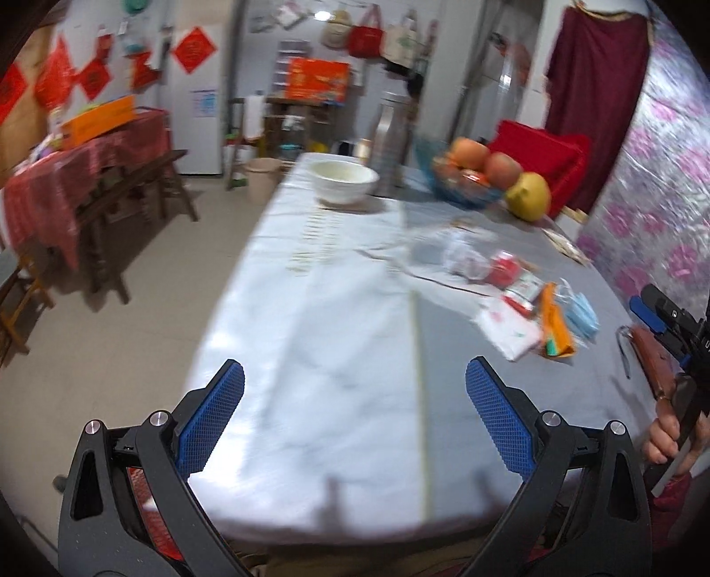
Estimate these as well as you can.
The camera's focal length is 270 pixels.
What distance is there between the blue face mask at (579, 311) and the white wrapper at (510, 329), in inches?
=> 6.1 inches.
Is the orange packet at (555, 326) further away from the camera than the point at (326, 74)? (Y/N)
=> N.
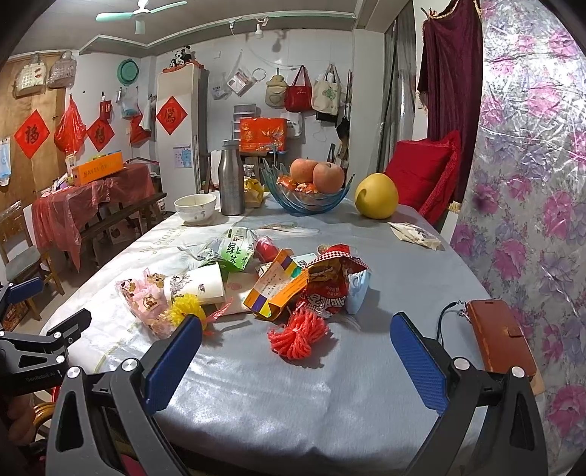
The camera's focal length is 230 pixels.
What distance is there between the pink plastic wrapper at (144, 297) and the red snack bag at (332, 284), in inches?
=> 9.3 inches.
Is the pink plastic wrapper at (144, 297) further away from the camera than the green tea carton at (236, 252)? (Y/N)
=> N.
